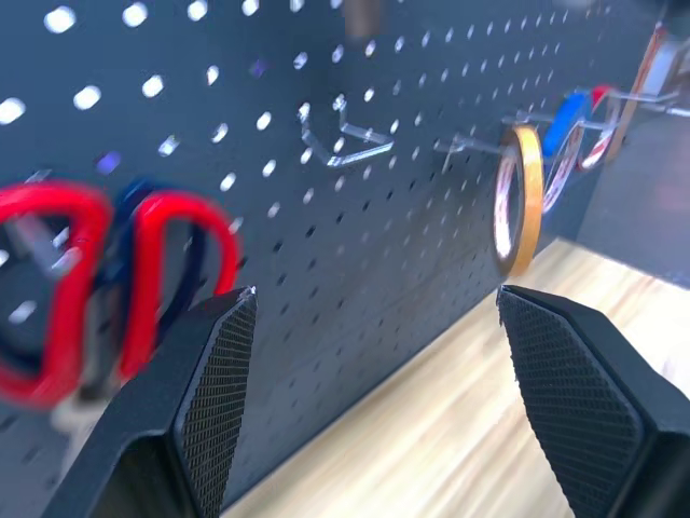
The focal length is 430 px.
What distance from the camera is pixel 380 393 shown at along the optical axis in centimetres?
40.6

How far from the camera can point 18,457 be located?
18.3 centimetres

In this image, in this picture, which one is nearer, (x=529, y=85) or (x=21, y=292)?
(x=21, y=292)

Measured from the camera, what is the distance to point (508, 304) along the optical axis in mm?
105

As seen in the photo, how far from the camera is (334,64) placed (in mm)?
202

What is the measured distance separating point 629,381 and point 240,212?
0.170m

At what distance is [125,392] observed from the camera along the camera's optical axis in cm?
6.5

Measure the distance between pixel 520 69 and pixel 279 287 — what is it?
0.252m

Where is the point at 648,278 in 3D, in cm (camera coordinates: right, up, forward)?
(40.3, -2.4, 55.9)

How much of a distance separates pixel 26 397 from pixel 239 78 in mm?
143

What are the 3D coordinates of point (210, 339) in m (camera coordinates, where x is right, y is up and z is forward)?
(-0.024, -0.014, 0.075)

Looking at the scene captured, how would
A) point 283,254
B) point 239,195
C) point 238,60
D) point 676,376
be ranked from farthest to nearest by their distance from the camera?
point 676,376, point 283,254, point 239,195, point 238,60

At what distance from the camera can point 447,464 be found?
35.1cm

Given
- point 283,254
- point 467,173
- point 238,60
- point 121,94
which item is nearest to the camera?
point 121,94

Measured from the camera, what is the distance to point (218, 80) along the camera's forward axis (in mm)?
166

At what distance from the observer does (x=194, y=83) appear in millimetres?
160

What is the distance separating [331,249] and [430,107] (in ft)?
0.362

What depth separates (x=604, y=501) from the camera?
0.066 metres

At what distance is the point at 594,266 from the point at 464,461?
369 mm

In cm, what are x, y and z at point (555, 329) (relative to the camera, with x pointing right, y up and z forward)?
(4.0, -1.3, 8.1)

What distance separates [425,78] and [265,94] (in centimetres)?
11.4

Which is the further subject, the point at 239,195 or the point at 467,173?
the point at 467,173

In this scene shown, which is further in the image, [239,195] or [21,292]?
[239,195]
